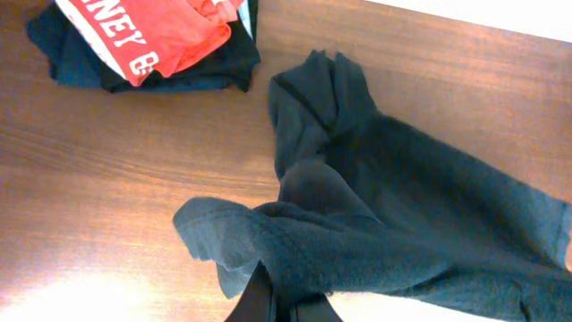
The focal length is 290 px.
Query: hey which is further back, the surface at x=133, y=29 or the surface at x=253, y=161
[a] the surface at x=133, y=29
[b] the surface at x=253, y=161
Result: b
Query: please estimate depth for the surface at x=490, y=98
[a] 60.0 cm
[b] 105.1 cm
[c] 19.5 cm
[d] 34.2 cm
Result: a
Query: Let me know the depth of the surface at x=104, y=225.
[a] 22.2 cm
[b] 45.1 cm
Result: b
